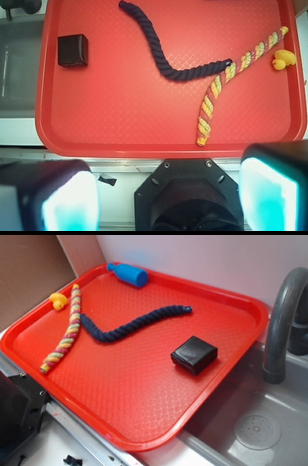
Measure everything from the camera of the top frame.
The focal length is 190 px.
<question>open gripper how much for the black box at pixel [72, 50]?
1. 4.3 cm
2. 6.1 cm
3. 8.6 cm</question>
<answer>1</answer>
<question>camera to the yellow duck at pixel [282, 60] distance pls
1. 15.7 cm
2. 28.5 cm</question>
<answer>2</answer>
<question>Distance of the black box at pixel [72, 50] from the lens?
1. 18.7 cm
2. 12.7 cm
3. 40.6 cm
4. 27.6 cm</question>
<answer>4</answer>
